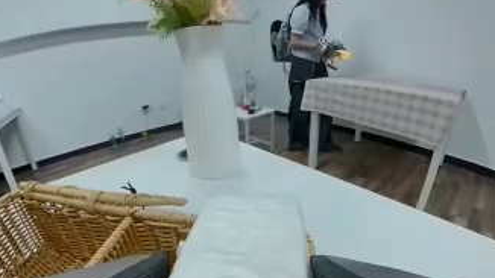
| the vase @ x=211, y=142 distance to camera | 34.6 centimetres |
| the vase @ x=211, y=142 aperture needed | 7.8 centimetres |
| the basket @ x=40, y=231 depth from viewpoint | 20.9 centimetres |
